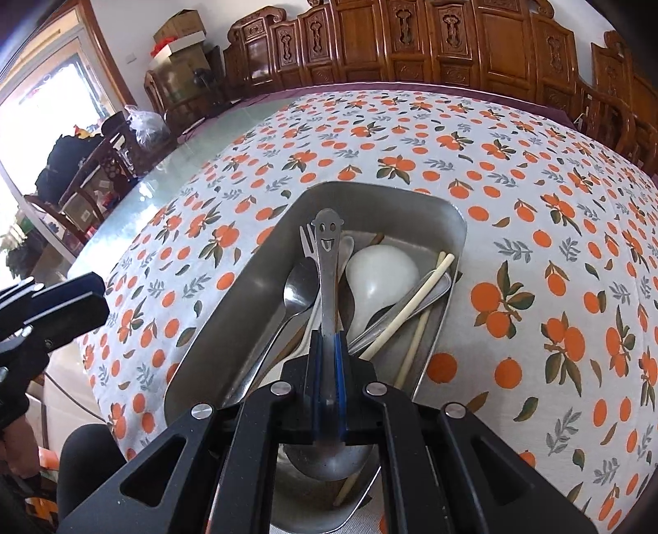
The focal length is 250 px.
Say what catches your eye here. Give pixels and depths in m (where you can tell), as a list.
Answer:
- smiley-face handle [326,242]: 0.155 m
- steel tray [262,266]: 0.170 m
- window [34,116]
- white ladle spoon [380,272]: 0.169 m

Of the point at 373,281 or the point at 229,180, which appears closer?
the point at 373,281

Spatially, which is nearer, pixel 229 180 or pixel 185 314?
pixel 185 314

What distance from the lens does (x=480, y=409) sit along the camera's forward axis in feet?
0.395

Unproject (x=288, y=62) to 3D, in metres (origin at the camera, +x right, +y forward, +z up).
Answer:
(-0.229, 1.080, 1.267)

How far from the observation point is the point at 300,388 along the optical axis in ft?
0.271

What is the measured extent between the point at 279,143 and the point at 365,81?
0.951 m

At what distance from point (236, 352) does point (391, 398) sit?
0.125 meters

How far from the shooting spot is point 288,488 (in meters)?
0.117

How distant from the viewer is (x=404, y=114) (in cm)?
36.9

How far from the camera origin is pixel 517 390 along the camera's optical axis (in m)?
0.118

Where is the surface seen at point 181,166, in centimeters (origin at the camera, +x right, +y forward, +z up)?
(-35.6, 49.8, 26.8)

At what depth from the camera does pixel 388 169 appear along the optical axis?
0.273m

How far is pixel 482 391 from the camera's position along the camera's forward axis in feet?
0.415

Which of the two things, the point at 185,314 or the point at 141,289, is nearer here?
the point at 185,314

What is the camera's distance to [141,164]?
44.49 inches

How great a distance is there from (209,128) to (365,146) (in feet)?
2.088

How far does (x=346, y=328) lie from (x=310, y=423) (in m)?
0.095
